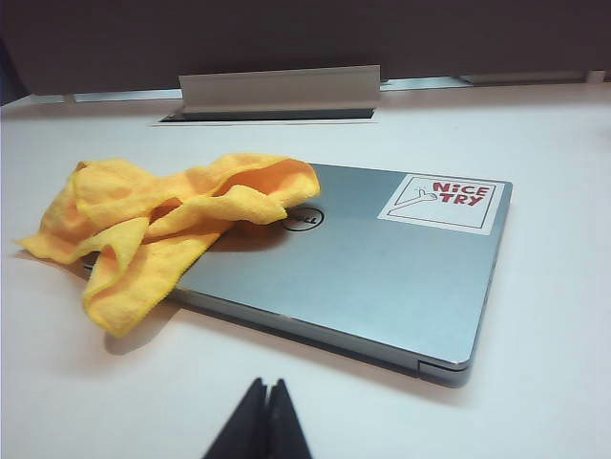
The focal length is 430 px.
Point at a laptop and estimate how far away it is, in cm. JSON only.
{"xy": [374, 273], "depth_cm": 31.5}
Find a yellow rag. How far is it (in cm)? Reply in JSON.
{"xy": [149, 224], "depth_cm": 37.5}
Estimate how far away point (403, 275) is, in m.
0.31
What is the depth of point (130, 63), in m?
0.85
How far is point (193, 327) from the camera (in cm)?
31.7
